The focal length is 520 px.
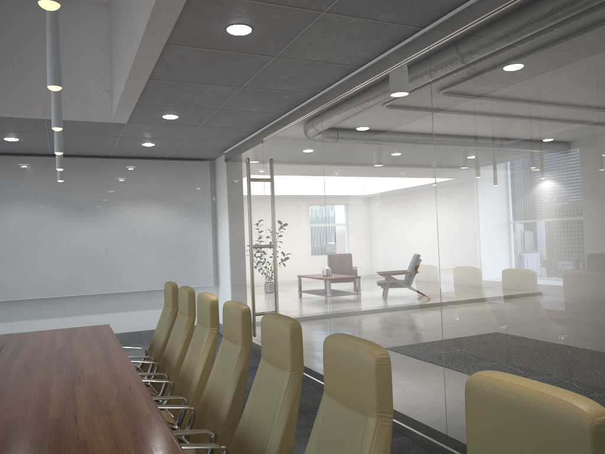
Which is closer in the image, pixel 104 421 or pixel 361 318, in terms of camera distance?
pixel 104 421

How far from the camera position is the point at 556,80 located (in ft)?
10.6

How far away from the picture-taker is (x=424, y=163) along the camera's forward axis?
14.5ft

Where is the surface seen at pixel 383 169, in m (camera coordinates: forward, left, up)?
(4.99, -0.77, 0.55)

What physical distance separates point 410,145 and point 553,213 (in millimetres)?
1589

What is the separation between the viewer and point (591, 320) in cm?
305

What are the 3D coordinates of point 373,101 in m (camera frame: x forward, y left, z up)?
(5.11, -0.69, 1.22)

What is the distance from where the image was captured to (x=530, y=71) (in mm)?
3398

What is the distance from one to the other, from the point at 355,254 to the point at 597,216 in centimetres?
276

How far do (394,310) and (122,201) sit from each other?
21.6 ft

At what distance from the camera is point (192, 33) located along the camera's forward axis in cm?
423

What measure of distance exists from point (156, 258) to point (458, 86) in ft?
24.1

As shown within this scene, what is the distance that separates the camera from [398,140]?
4749 mm

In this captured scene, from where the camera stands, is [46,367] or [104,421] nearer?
[104,421]

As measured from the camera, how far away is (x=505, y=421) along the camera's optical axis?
1401 mm

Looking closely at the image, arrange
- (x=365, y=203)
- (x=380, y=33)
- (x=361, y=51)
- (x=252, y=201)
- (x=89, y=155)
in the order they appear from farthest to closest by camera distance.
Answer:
1. (x=89, y=155)
2. (x=252, y=201)
3. (x=365, y=203)
4. (x=361, y=51)
5. (x=380, y=33)

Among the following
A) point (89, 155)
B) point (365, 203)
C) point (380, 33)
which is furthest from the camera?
point (89, 155)

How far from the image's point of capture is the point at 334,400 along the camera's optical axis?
85.3 inches

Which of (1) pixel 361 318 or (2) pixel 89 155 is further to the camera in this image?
(2) pixel 89 155

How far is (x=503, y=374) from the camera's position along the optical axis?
1474 mm

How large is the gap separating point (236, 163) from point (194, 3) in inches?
219

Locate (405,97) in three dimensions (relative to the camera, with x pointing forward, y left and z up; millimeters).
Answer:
(4643, -908, 1144)

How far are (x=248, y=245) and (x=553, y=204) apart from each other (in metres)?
6.00
